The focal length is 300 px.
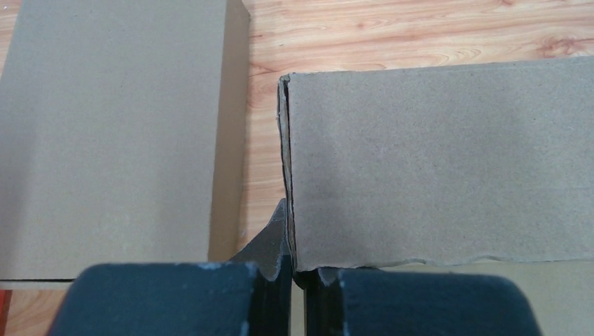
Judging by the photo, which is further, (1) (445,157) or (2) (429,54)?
(2) (429,54)

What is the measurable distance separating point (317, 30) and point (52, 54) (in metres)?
0.236

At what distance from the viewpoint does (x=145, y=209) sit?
0.685ft

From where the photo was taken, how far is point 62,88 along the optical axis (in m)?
0.238

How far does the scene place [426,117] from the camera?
85 mm

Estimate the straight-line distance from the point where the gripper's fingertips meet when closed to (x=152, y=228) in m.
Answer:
0.117

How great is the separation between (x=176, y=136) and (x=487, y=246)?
0.207m

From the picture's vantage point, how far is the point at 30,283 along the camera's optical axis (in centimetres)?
20.1

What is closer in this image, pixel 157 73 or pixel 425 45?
pixel 157 73

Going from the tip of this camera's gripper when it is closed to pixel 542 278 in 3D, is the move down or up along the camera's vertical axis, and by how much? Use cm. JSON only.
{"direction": "down", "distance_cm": 6.8}

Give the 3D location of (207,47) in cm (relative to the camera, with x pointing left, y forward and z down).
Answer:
(7.6, 24.1, -9.9)

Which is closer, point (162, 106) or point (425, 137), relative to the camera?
point (425, 137)

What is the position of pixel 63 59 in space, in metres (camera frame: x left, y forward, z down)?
(0.196, 0.245, -0.091)

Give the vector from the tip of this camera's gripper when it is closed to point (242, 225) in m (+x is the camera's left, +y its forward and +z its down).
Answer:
(0.052, 0.115, 0.030)

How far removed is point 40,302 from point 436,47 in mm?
430

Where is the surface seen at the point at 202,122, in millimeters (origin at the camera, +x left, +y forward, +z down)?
(74, 224, -36)

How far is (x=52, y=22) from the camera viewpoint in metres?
0.255

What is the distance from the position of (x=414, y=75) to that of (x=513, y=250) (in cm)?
5.4

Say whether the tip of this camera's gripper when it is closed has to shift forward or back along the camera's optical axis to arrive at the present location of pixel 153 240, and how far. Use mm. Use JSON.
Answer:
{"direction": "forward", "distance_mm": 54}

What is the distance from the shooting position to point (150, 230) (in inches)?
8.06

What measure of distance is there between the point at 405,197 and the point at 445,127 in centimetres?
2.3

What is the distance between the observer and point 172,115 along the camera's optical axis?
0.743ft

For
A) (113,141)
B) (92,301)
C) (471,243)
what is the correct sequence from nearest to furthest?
(92,301)
(471,243)
(113,141)

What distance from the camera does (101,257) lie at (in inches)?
7.95

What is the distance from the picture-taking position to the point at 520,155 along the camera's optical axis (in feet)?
0.261

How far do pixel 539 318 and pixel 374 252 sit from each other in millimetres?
244

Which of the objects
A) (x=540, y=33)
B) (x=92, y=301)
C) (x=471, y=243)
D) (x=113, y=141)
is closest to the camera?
(x=92, y=301)
